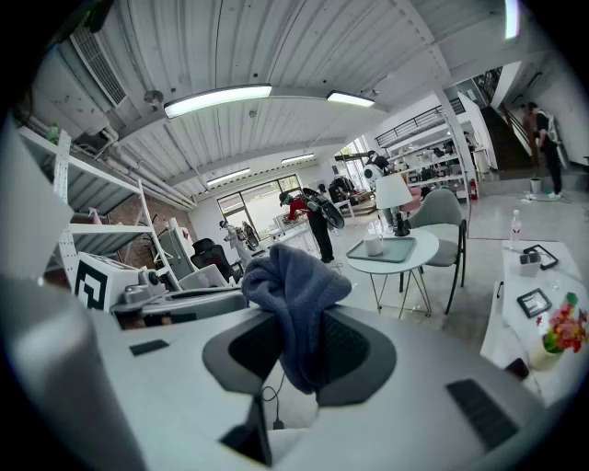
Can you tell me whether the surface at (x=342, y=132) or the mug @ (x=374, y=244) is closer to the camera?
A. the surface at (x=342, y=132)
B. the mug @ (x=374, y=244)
B
